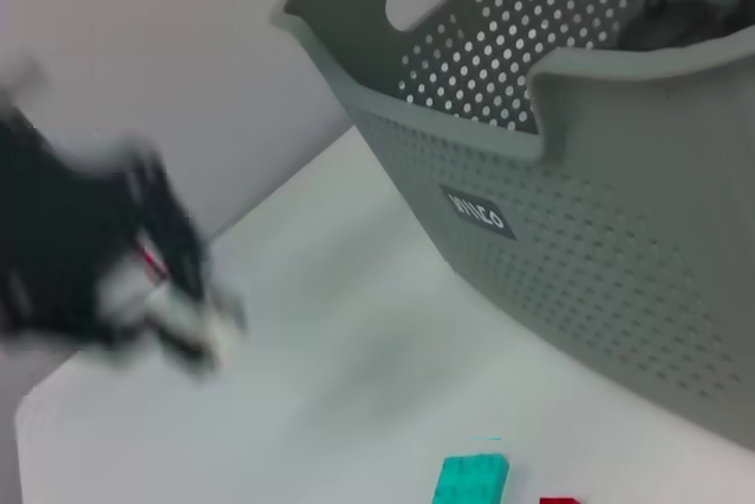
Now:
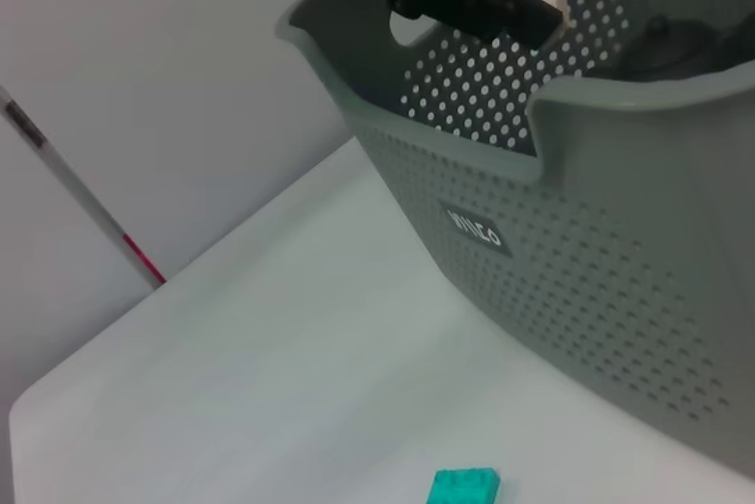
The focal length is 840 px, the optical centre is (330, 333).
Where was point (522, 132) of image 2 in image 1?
[522, 116]
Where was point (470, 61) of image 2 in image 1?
[468, 45]
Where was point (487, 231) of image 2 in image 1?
[489, 214]
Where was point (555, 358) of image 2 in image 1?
[561, 341]
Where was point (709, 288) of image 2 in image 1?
[717, 262]
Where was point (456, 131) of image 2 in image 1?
[456, 115]
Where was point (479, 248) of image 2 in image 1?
[481, 232]
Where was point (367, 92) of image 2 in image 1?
[365, 79]
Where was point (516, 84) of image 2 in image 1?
[515, 67]
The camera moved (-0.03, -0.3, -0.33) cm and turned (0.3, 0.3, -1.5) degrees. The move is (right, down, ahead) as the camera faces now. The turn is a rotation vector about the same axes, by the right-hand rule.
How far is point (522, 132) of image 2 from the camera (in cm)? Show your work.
Same point in image 1: (522, 116)
Lens distortion: small
Without the rotation = (522, 116) rotated by (-0.3, -0.3, 1.5) degrees = (523, 126)
Disparity in y = 126 − 132 = -6 px, too small to triangulate
Depth by eye ≈ 56.5 cm
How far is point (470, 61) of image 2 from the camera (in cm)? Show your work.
Same point in image 1: (468, 45)
Lens distortion: small
Without the rotation = (468, 45) rotated by (-0.3, -0.3, 1.5) degrees = (471, 54)
Disparity in y = 54 − 61 = -7 px, too small to triangulate
Depth by eye ≈ 53.8 cm
